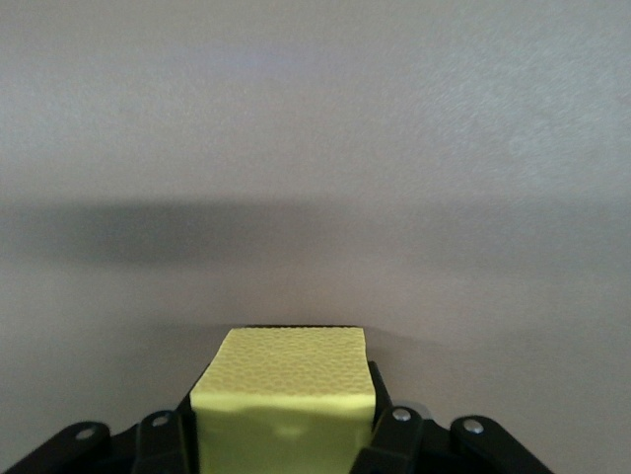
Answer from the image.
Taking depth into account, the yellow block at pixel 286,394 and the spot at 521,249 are 116 millimetres apart.
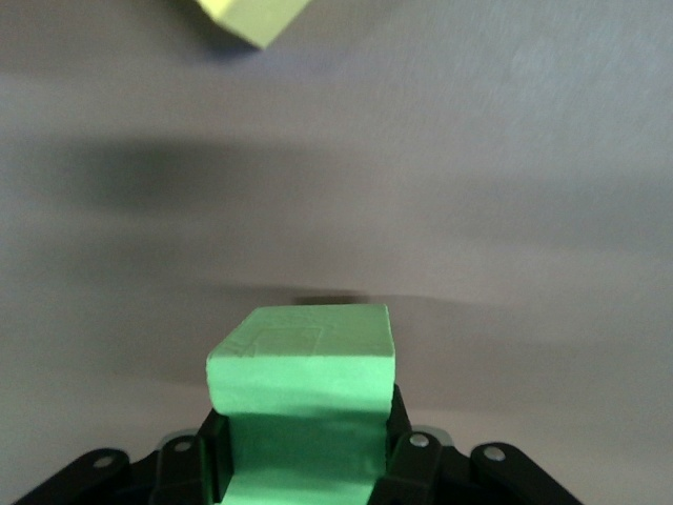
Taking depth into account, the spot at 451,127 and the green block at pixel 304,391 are 124 millimetres apart.
